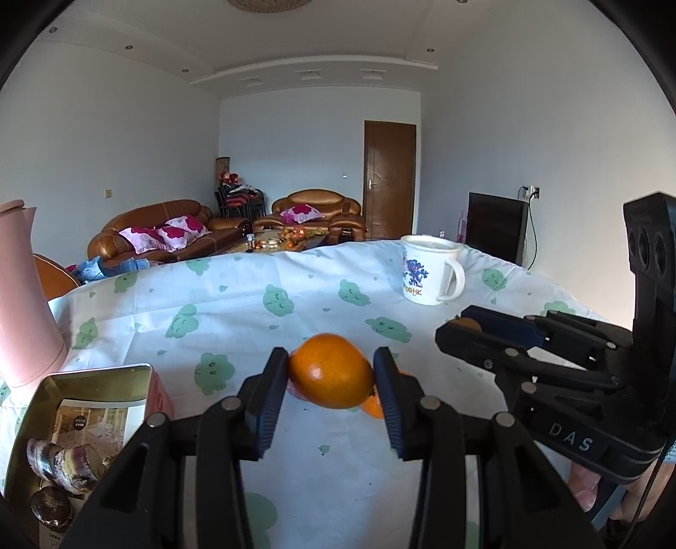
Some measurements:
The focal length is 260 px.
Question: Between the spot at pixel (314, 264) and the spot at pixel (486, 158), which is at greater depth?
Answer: The spot at pixel (486, 158)

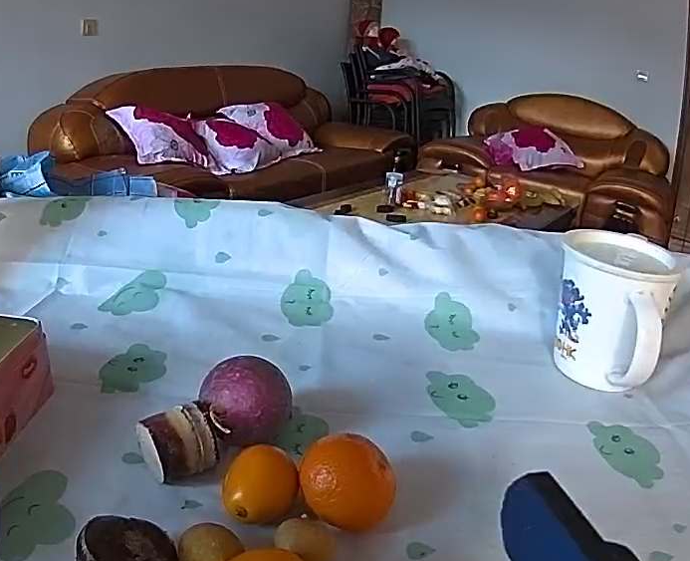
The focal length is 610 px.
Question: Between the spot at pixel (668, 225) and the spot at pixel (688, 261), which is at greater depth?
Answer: The spot at pixel (668, 225)

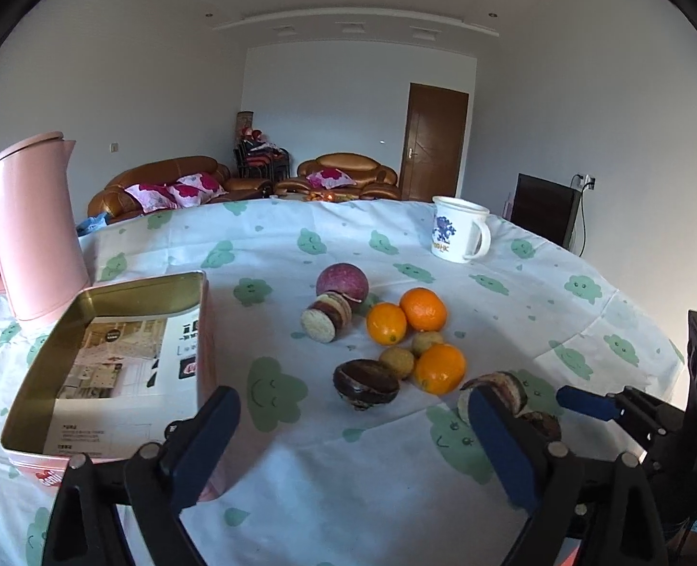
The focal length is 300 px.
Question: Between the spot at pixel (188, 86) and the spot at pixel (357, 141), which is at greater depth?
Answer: The spot at pixel (357, 141)

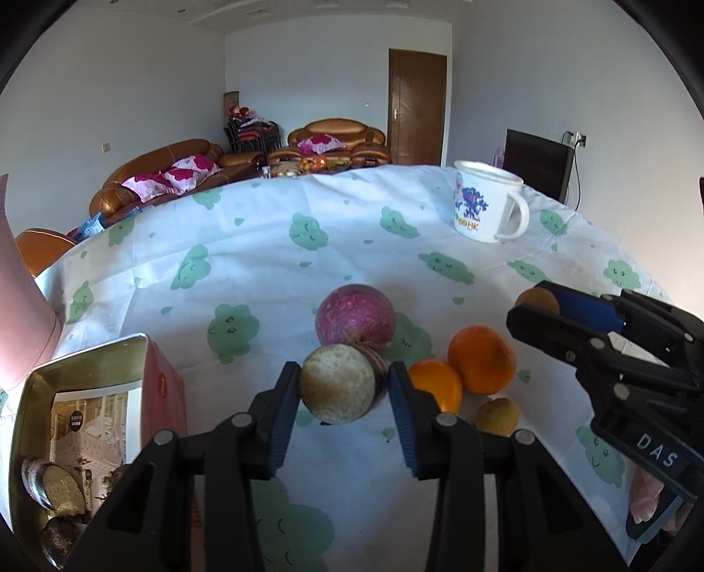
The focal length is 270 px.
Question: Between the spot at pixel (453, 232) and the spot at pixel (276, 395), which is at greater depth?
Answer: The spot at pixel (453, 232)

